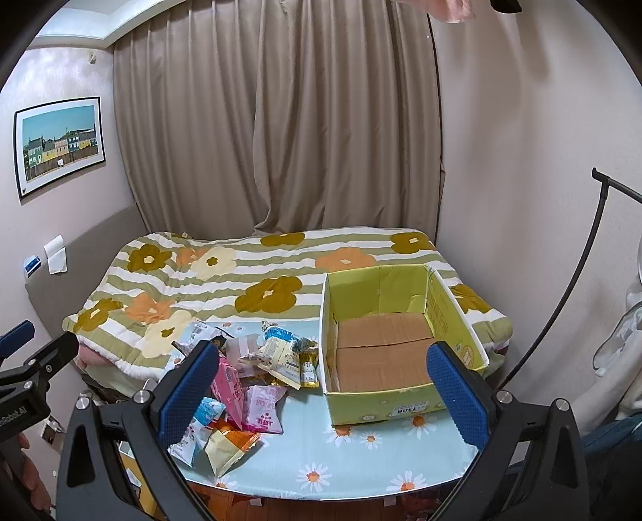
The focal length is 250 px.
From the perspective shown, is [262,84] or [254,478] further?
[262,84]

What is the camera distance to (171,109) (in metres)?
1.20

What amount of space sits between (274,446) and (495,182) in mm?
1165

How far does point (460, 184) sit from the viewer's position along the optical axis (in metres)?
1.11

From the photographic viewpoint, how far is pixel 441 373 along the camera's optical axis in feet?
0.34

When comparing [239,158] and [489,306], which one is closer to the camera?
[489,306]

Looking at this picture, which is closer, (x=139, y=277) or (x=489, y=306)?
(x=489, y=306)

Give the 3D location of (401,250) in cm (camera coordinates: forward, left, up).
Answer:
(119.4, -40.0, 11.8)

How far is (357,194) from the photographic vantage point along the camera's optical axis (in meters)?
1.50

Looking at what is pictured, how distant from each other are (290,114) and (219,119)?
464mm

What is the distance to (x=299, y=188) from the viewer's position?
1469 mm

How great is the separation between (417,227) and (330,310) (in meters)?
1.27

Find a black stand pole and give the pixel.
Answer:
[570, 289]

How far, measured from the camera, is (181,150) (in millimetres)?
1361

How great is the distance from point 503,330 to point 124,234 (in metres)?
2.04

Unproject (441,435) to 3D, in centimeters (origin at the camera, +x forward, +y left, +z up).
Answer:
(30.5, -19.7, -26.6)

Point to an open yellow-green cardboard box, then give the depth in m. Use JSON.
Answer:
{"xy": [385, 353], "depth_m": 0.465}

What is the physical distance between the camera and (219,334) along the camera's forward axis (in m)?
0.49

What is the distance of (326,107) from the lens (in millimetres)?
1242
